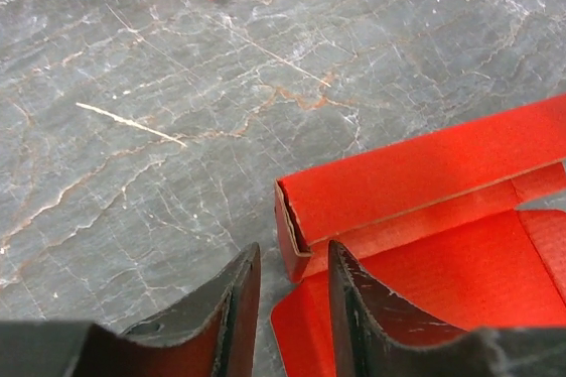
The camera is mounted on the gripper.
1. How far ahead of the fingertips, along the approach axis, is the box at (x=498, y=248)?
The fingertips would come level with the box at (x=498, y=248) after a forward move of 1.1 inches.
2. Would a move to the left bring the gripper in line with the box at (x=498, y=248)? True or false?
False.
